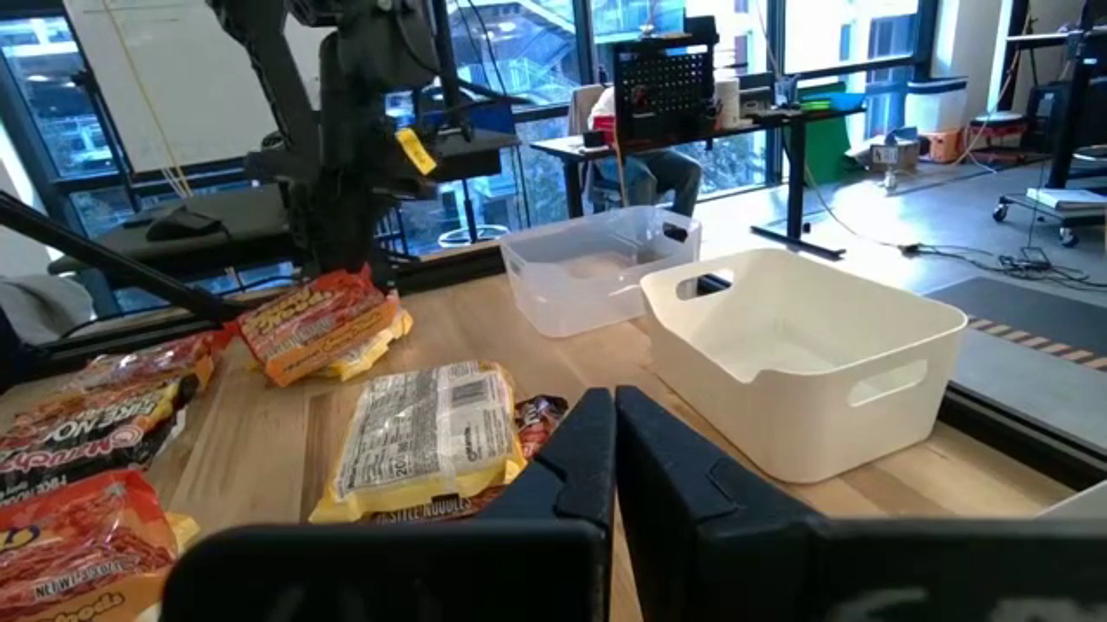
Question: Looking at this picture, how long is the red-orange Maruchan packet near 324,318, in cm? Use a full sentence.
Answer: Lengthwise, the red-orange Maruchan packet near 324,318 comes in at around 12.2 cm.

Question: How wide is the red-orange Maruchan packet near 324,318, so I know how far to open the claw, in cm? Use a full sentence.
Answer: The red-orange Maruchan packet near 324,318 has a width of 7.4 cm.

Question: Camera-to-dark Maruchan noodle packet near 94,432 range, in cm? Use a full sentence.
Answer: The dark Maruchan noodle packet near 94,432 has a depth from the camera of 42.9 cm.

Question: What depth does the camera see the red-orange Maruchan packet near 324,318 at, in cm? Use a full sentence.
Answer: From where the picture was taken, the red-orange Maruchan packet near 324,318 is about 52.2 cm away.

